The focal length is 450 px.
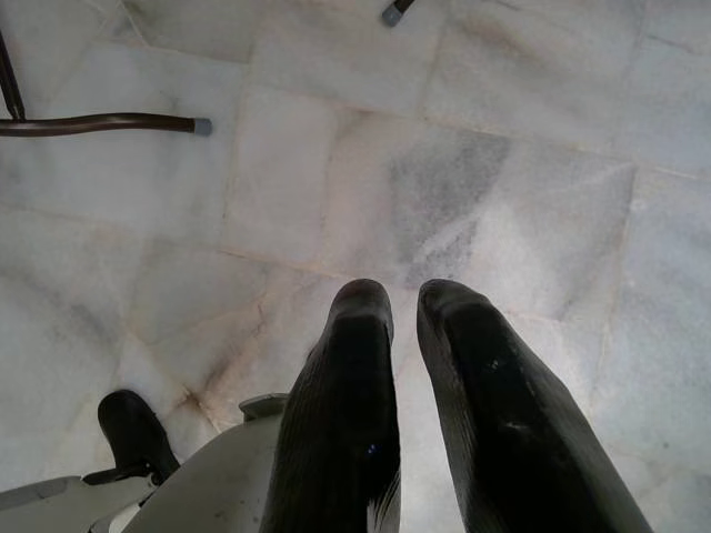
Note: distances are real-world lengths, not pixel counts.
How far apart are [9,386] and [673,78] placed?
1.10 meters

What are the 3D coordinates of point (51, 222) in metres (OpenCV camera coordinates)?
(-0.477, -0.063, 0.702)

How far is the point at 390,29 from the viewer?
2.307 feet

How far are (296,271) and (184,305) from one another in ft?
0.57

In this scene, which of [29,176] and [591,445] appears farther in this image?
[29,176]

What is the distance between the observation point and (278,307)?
2.176ft

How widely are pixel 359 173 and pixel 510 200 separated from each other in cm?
22.8

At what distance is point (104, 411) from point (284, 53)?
606 mm

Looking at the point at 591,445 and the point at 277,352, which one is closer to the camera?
the point at 591,445

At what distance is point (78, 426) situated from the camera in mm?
663

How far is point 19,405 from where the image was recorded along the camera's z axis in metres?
0.67

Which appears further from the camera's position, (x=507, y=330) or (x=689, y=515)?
(x=689, y=515)

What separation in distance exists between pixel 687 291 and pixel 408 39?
0.56 metres

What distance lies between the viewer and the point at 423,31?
27.54 inches

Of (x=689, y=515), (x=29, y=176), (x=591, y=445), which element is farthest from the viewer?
(x=29, y=176)

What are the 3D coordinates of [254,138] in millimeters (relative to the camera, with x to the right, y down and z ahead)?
(-156, -193, 697)

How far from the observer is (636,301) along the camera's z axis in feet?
2.11

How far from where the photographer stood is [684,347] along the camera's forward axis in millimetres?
633

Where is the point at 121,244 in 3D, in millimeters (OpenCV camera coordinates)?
(-360, -28, 689)

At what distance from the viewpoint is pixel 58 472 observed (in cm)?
65.9

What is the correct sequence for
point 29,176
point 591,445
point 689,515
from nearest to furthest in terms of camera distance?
point 591,445, point 689,515, point 29,176

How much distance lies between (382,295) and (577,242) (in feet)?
2.11

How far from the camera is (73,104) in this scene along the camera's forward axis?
0.73 metres
